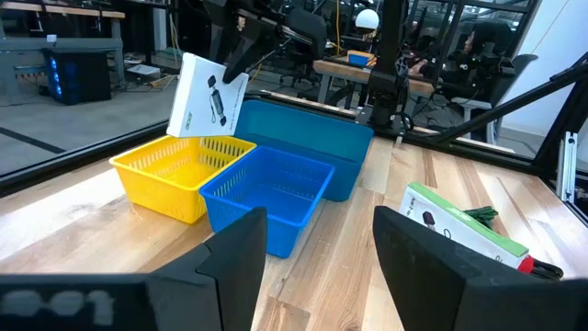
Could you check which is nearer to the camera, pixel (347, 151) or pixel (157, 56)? Pixel (347, 151)
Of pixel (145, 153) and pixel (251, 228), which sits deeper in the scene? Pixel (145, 153)
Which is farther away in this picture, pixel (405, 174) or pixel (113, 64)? Pixel (113, 64)
